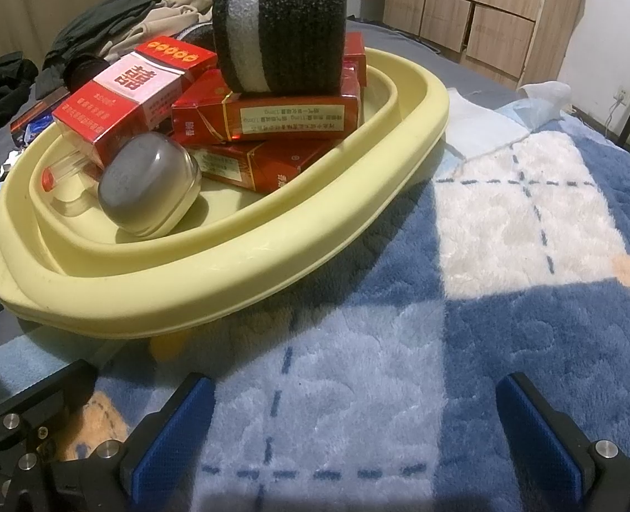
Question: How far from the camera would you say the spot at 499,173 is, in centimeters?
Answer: about 21.0 cm

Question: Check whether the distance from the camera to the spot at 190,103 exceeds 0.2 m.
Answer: no

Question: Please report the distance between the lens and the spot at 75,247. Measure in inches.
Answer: about 6.1 in

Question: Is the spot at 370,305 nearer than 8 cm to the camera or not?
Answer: no

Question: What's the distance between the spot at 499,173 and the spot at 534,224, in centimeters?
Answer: about 4.7 cm

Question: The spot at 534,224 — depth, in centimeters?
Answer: about 18.1 cm

